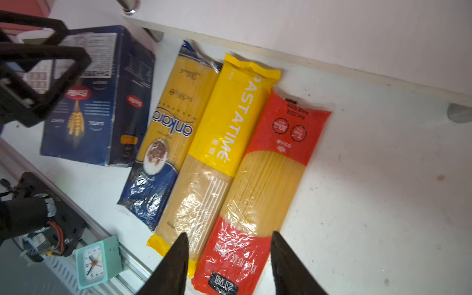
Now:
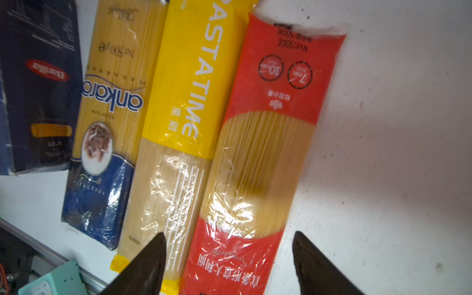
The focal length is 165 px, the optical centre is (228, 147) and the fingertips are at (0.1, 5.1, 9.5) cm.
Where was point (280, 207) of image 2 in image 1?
[276, 218]
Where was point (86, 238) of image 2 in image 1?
[131, 219]
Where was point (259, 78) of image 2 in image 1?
[272, 130]
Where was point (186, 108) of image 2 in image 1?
[222, 141]
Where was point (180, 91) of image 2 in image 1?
[219, 129]
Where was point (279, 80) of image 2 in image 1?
[284, 134]
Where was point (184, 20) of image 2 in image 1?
[229, 87]
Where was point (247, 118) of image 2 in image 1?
[261, 154]
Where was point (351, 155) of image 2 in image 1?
[329, 190]
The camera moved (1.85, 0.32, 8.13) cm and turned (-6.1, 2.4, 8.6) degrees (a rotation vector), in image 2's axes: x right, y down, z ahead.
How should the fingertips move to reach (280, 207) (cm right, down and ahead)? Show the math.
Same point in image 1: (276, 218)
Lens distortion: small, but non-square pixels can throw off triangulation
Depth: about 15.6 cm
Right of the camera: about 4.8 cm
Down from the camera: about 5.3 cm
From the fingertips = (right, down, depth) - fingertips = (4.8, 5.3, 15.6) - (0.1, 5.1, 9.5) = (4.7, 0.2, 6.1) cm
Is that point where the fingertips would close? no
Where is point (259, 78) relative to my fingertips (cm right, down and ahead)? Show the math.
Same point in image 1: (272, 130)
Lens distortion: small, but non-square pixels can throw off triangulation
Depth: about 15.4 cm
Right of the camera: about 2.9 cm
Down from the camera: about -6.0 cm
From the fingertips = (right, down, depth) - fingertips = (2.9, -6.0, 15.4) - (0.1, 5.1, 9.5) = (2.8, -11.1, 5.9) cm
Is that point where the fingertips would close? no
